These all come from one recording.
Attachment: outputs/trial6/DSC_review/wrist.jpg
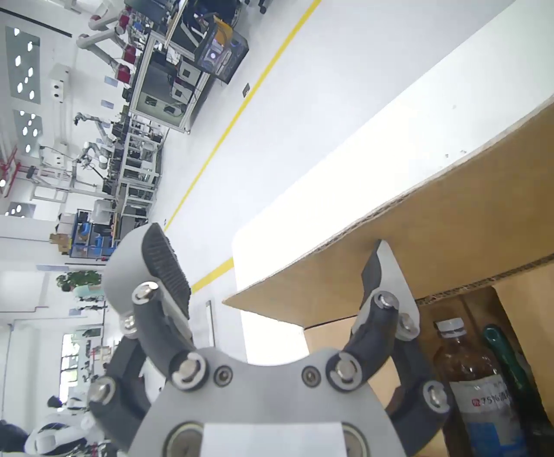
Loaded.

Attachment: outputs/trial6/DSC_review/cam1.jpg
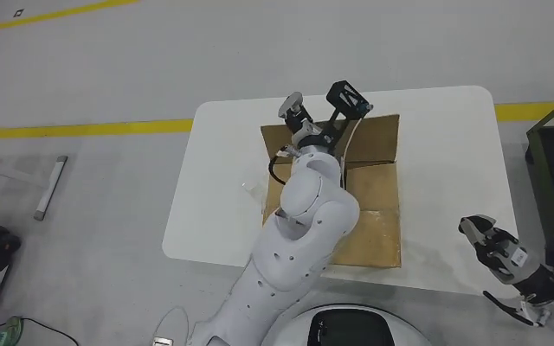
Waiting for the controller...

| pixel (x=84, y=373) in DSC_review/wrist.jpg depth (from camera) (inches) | 185.2 |
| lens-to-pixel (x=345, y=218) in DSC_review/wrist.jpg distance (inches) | 16.5 |
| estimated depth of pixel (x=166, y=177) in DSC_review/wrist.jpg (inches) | 159.7 |
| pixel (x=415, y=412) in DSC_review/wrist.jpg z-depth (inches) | 2.4 |
